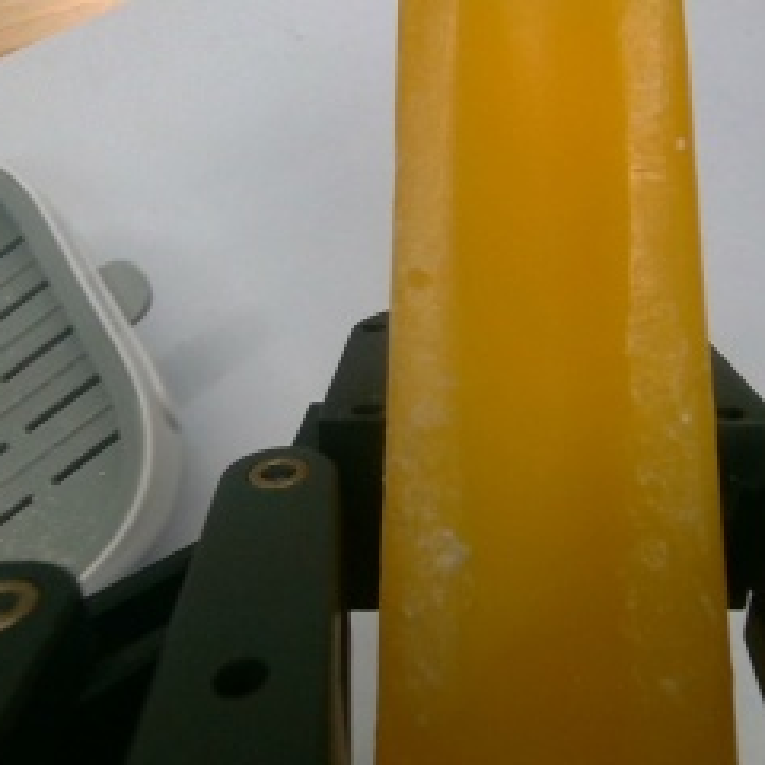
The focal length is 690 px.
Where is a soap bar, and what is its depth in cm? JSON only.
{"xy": [556, 623], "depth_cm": 6.8}
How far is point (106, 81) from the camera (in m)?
0.26
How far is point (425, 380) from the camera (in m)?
0.07
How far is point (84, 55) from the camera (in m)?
0.26
